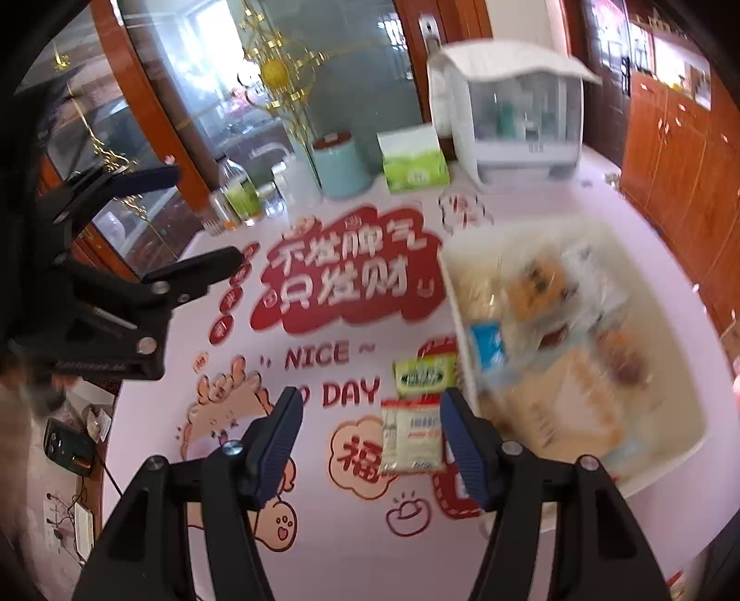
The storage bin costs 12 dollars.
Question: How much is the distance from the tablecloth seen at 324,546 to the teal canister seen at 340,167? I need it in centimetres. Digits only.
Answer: 62.3

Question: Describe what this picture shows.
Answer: Black gripper jaws reach over a table with a pink printed cover, which holds a white bin of packaged items, small packets, a teal canister and other household things.

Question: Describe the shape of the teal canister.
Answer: Roughly cylindrical

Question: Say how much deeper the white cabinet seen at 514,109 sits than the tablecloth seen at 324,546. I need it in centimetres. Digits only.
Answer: 12.6

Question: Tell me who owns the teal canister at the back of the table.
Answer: I can't tell who owns it from the photo.

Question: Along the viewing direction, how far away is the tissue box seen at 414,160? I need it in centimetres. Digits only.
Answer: 49.5

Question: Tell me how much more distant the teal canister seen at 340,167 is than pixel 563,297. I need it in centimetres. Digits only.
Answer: 28.3

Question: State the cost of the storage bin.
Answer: 12 dollars

